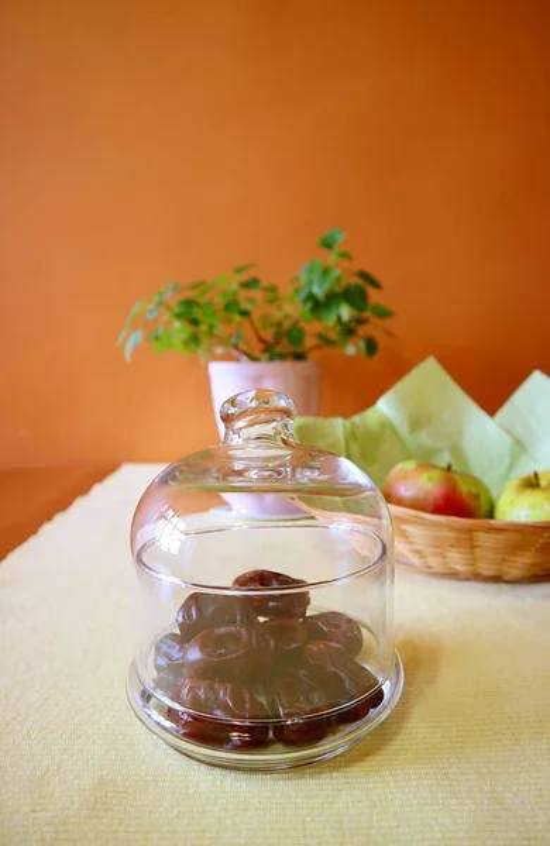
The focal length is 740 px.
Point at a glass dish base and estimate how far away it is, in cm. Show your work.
Position in the image: (274, 749)
Endpoints: (147, 726), (392, 709)
Size in pixels = √((392 - 147)² + (726 - 709)²) = 246 px
Real size ≈ 8.9 cm
Depth = focal length × real size / size in pixels = 740 × 8.9 / 246 = 26.8 cm
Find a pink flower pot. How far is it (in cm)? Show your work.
Position in the image: (275, 381)
Endpoints: (263, 518), (267, 361)
Size in pixels = √((267 - 263)² + (518 - 361)²) = 157 px
Real size ≈ 14.4 cm
Depth = focal length × real size / size in pixels = 740 × 14.4 / 157 = 67.9 cm
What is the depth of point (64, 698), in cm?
31.2
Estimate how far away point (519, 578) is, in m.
0.430
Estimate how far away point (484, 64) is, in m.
0.826
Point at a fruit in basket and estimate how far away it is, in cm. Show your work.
Position in the image: (437, 489)
Endpoints: (387, 480), (491, 502)
Size in pixels = √((491 - 387)² + (502 - 480)²) = 106 px
Real size ≈ 6.9 cm
Depth = focal length × real size / size in pixels = 740 × 6.9 / 106 = 48.2 cm
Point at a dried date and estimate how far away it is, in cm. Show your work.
Position in the image: (219, 714)
Endpoints: (172, 698), (268, 729)
Size in pixels = √((268 - 172)² + (729 - 698)²) = 101 px
Real size ≈ 3.7 cm
Depth = focal length × real size / size in pixels = 740 × 3.7 / 101 = 27.1 cm
